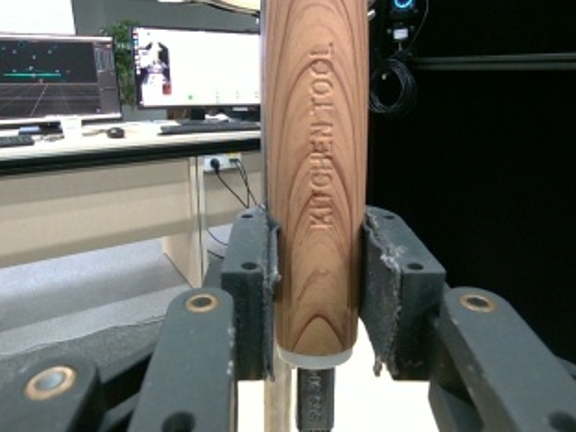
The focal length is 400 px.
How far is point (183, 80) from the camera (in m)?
1.931
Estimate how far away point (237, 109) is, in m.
2.116
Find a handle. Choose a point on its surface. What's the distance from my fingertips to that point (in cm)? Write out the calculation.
Where the fingertips would meet: at (316, 237), depth: about 11.4 cm
Handle: at (316, 165), depth: about 9.5 cm
Forward = object depth - fingertip depth = 9.5 - 11.4 = -1.9 cm
Right of the fingertips: about -0.2 cm
Down from the fingertips: about -1.8 cm
Total distance = sqrt(forward^2 + right^2 + down^2) = sqrt((-1.9)^2 + (-0.2)^2 + (-1.8)^2) = 2.6 cm
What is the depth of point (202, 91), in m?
1.991
